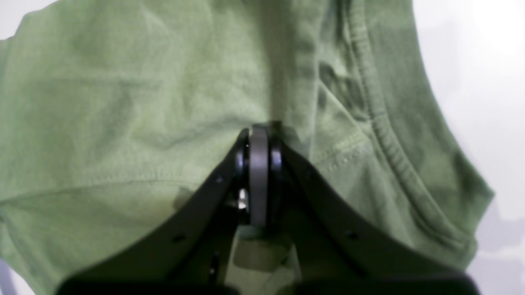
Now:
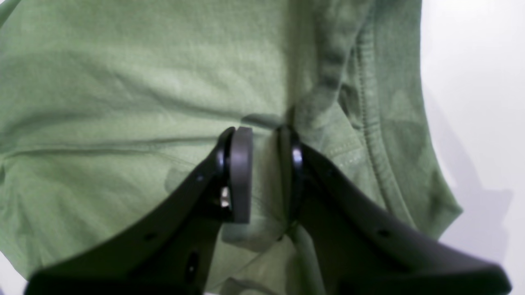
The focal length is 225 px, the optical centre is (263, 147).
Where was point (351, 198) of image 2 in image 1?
on the gripper
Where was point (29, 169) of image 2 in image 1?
[101, 166]
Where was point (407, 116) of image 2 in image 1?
moved
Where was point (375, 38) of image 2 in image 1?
moved
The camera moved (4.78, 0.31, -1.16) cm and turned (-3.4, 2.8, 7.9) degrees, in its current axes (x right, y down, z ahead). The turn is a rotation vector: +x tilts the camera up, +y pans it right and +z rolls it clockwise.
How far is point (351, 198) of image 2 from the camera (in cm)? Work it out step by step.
Match in image 1: it moves with the camera, so can't triangulate
Estimated depth ≈ 7.0 cm
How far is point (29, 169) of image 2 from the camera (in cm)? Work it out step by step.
Match in image 1: (101, 166)
Lens distortion: small
Without the rotation = (101, 166) rotated by (3.4, -2.8, -7.9) degrees = (88, 177)
Shift in x = 88 - 29 = 59 px
Pixels from centre = 88 - 263 = -175 px
Depth = (focal length × move right - pixels from centre × move ahead) / shift = (225 × 4.78 - (-175) × (-1.16)) / 59 = (1075.5 - 203) / 59 = 872.5 / 59 = 14.8 cm
